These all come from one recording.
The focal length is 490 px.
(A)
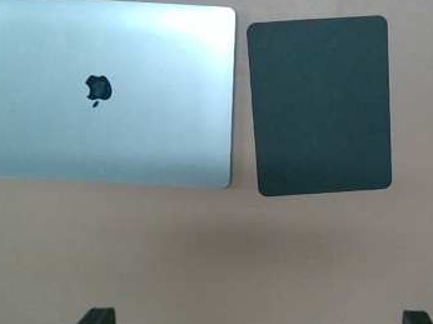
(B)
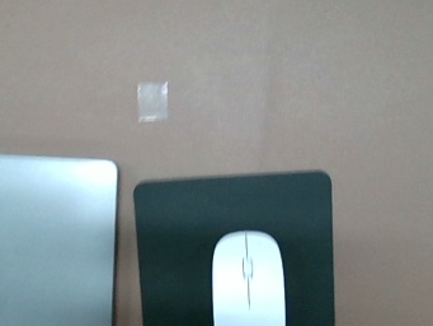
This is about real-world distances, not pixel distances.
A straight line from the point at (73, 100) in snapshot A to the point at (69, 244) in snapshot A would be 18.1 cm long.
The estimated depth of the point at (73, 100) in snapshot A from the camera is 58.8 cm.
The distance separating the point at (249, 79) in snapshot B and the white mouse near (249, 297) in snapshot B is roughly 17.8 cm.
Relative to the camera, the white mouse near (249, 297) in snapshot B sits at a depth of 40.6 cm.
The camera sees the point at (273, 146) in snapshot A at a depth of 58.0 cm.
